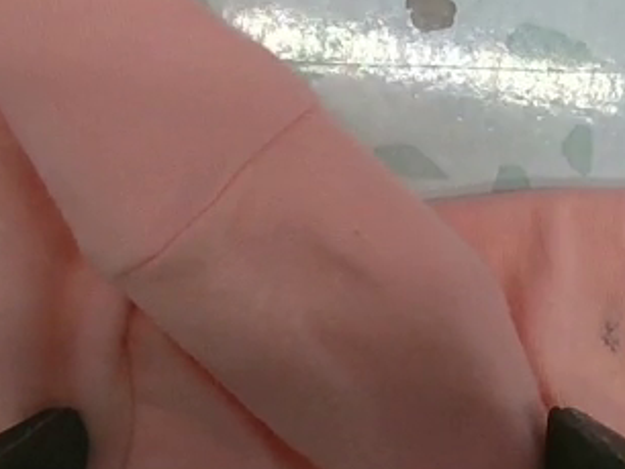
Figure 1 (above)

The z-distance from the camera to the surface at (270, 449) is 149 millimetres.
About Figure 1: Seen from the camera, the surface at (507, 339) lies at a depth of 145 millimetres.
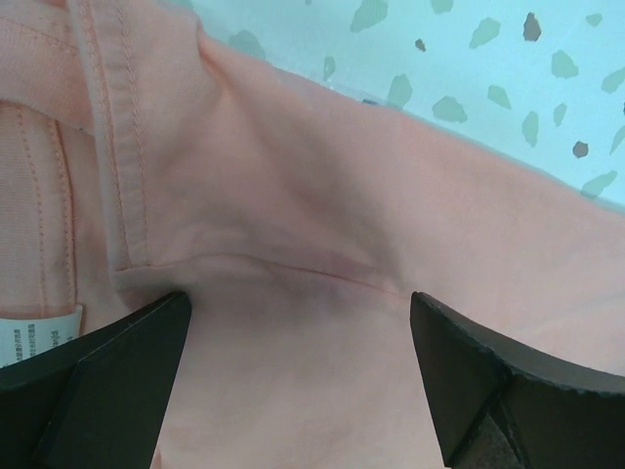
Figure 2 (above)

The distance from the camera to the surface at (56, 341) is 132 millimetres.
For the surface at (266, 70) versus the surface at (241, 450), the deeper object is the surface at (241, 450).
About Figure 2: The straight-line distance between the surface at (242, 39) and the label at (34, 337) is 124 millimetres.
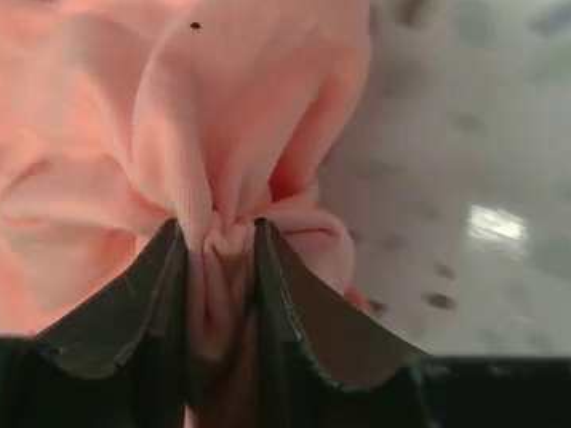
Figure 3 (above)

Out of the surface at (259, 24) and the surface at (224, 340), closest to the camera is the surface at (224, 340).
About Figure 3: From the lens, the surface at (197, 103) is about 146 millimetres away.
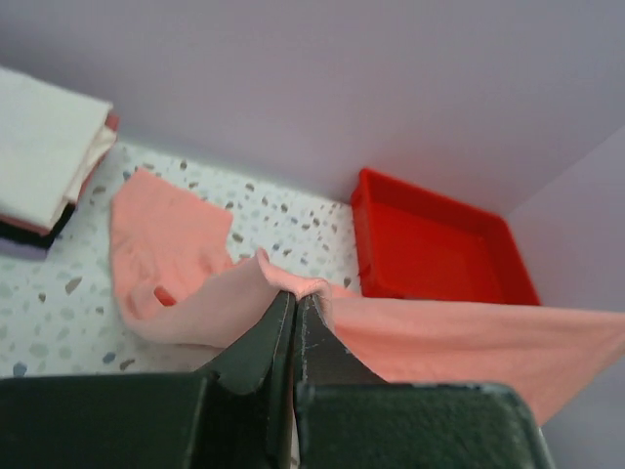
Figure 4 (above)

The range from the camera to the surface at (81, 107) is 537 millimetres.
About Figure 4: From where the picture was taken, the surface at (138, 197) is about 615 millimetres away.
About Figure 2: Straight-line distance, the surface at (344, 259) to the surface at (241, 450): 100 millimetres.
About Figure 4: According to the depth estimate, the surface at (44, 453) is 30 millimetres from the camera.
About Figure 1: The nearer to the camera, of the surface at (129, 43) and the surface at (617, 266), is the surface at (129, 43).
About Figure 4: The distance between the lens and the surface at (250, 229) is 683 millimetres.
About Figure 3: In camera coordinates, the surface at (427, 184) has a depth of 245 millimetres.
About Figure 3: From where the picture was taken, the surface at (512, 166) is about 231 millimetres away.
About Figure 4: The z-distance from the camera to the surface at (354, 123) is 712 millimetres.
